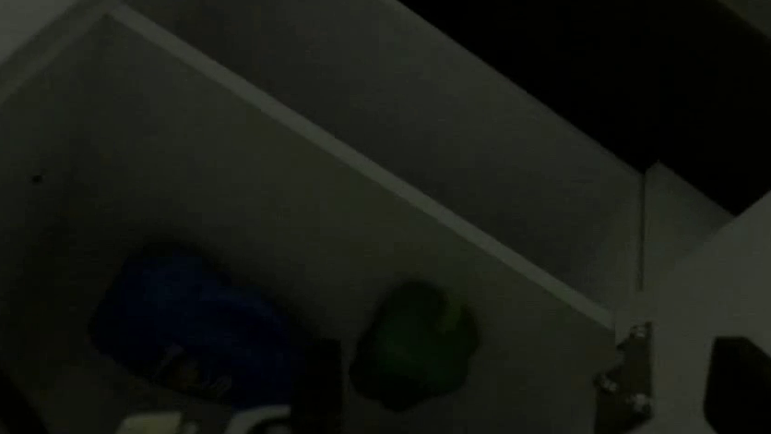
> I'm wondering whether the green pepper is less wide than 77 millimeters. Return JSON.
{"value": true}
> Can you measure the green pepper seen at column 417, row 349 to the cabinet shelf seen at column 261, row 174 in mm? Return JSON.
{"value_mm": 96}
